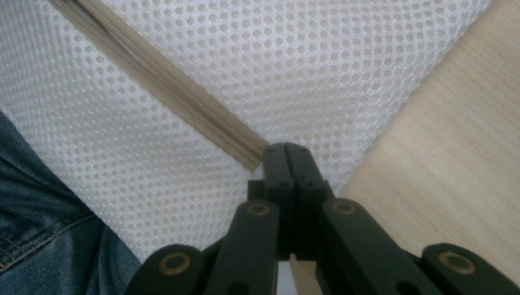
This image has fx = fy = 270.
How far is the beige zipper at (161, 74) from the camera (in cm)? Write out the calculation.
Real size: about 1.5 cm
Edges: (149, 89), (171, 63)
Apparent size = sqrt((171 - 149)^2 + (89 - 63)^2) = 34 px
Depth = focal length * real size / apparent size = 270 * 1.5 / 34 = 11.9 cm
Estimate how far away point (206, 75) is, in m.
0.113
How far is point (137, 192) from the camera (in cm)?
11.0
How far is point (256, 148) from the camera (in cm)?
10.1
